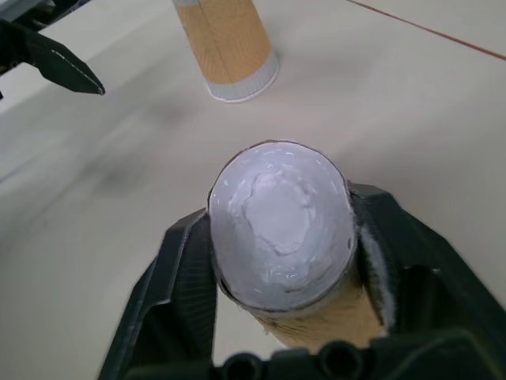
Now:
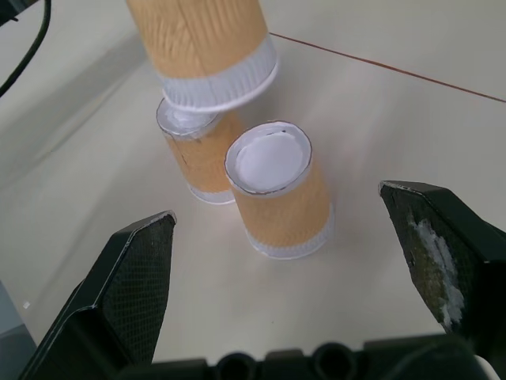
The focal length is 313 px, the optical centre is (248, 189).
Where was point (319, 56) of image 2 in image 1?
out of view
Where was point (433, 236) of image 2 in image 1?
on the gripper
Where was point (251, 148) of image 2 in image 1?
moved
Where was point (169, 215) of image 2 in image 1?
on the gripper
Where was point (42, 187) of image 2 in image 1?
[58, 225]
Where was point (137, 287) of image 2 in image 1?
on the gripper
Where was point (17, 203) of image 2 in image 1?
[24, 241]
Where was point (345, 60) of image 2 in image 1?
out of view
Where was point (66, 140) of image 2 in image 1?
[110, 163]
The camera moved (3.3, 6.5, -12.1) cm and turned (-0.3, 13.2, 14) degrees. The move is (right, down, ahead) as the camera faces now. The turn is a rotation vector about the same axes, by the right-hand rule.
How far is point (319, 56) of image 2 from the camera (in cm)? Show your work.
In image 1: out of view, so can't triangulate
Depth ≈ 33.7 cm
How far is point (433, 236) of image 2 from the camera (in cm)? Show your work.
In image 1: it moves with the camera, so can't triangulate
Depth ≈ 7.2 cm
